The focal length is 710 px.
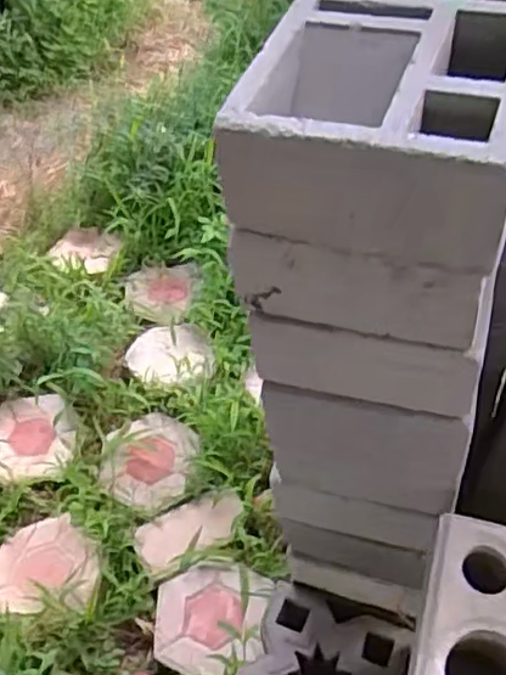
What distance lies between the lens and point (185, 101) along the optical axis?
1.781 m

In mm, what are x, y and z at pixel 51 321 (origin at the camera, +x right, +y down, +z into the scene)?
(-393, -31, 1399)

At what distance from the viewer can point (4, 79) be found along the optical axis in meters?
2.192

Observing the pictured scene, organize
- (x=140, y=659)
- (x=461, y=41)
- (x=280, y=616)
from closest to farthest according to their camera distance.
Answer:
(x=461, y=41) < (x=280, y=616) < (x=140, y=659)

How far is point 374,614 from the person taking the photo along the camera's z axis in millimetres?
981

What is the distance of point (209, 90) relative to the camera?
1749 mm

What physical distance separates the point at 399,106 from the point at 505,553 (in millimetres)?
431

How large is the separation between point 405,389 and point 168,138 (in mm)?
1140

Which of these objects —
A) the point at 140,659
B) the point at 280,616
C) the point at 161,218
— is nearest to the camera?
the point at 280,616

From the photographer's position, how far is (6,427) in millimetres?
1411

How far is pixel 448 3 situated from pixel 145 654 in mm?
1051

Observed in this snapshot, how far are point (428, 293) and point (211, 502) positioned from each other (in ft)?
2.828

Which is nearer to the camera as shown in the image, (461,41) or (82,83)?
(461,41)

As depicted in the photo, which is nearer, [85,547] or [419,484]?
[419,484]

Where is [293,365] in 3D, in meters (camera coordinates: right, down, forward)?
(0.037, 0.025, 0.652)

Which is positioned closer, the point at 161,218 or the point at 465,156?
the point at 465,156

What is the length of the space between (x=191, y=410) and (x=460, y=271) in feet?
3.029

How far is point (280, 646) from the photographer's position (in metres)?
0.964

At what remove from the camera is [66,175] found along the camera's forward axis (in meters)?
1.783

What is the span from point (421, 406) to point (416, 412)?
11mm

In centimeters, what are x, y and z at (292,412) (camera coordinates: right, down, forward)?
(3.9, 7.5, 71.3)

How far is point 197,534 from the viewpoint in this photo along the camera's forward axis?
1243 mm

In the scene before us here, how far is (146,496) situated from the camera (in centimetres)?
130.1
